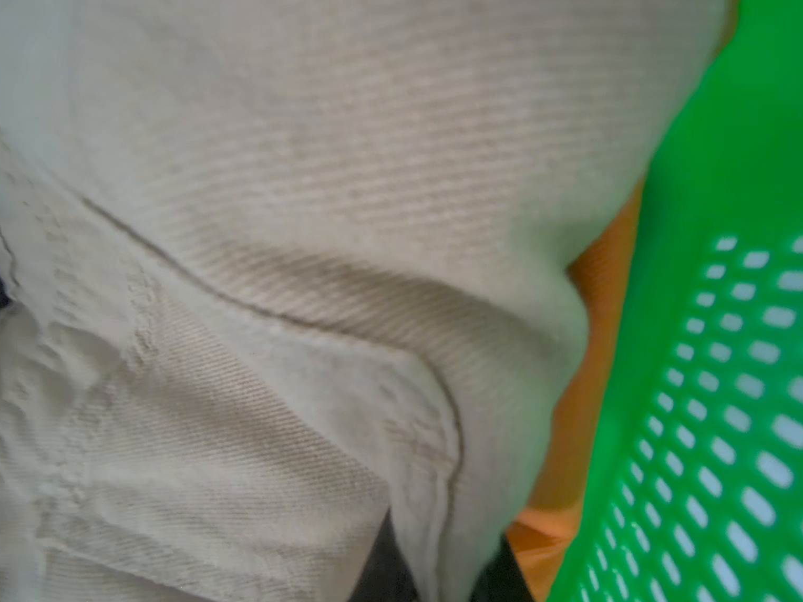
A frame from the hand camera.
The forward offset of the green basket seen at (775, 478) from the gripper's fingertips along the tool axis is 1.0 cm.
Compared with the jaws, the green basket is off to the right.
